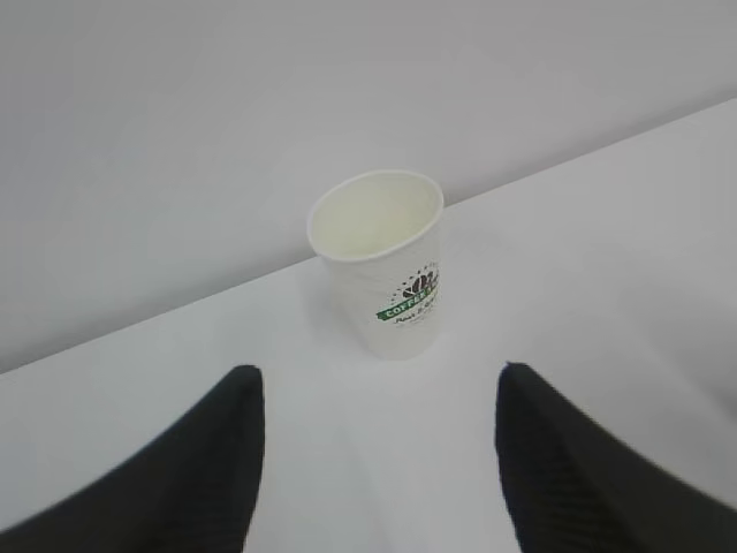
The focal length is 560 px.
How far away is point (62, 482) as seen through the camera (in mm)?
382

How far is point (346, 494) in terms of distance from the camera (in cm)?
34.0

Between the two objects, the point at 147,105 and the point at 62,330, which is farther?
the point at 62,330

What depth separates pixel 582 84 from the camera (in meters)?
0.52

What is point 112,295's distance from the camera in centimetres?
48.8

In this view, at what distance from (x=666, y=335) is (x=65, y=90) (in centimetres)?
42.4

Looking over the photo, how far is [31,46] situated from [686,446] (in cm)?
45.0

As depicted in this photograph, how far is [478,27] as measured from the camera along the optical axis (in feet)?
1.45

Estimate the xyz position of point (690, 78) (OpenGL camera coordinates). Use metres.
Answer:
(0.315, 0.176, -0.561)

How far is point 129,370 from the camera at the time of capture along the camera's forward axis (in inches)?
17.64

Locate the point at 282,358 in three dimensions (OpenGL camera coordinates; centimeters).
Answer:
(-6.5, -7.6, -42.8)

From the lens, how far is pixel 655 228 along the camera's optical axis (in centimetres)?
45.7

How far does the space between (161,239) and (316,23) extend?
21.2 cm

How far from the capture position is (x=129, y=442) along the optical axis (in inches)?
15.61

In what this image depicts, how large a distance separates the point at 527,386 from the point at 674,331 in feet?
1.08

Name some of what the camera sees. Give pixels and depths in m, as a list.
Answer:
- paper cup (380,264): 0.324 m

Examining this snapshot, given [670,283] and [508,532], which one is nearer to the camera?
[508,532]

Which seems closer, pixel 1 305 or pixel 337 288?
pixel 337 288
